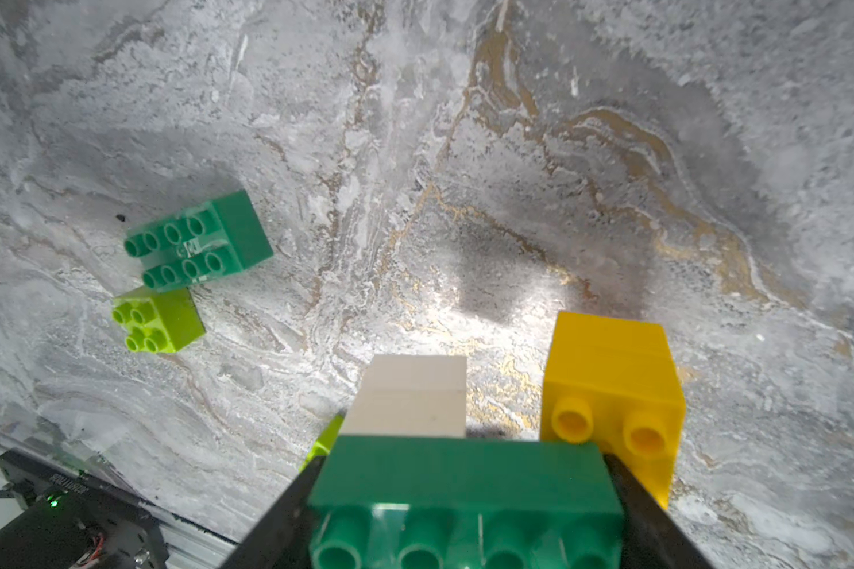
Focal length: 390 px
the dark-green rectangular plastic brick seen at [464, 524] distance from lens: 72 mm
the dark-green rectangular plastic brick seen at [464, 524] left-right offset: 1 mm left
